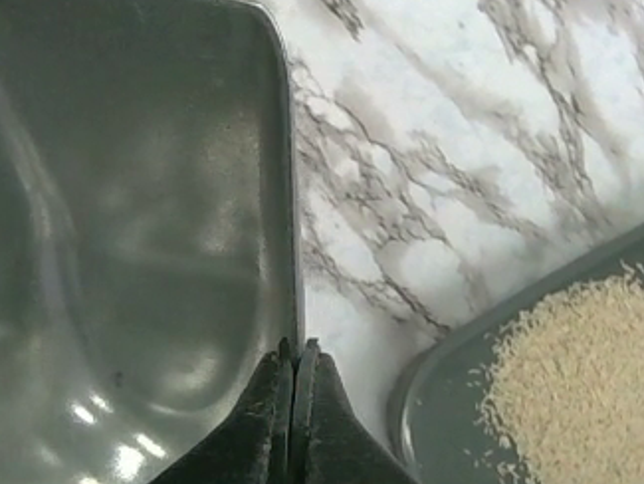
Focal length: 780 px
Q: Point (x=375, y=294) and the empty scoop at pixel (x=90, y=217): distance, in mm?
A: That's roughly 383 mm.
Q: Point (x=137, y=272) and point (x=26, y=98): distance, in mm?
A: That's roughly 45 mm.
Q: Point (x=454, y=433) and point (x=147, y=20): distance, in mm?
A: That's roughly 467 mm.
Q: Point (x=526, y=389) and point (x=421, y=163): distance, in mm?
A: That's roughly 179 mm.
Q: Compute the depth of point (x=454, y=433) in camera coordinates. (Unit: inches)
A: Its depth is about 21.2 in.
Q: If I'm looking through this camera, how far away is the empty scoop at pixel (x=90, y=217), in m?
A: Its depth is about 0.156 m.
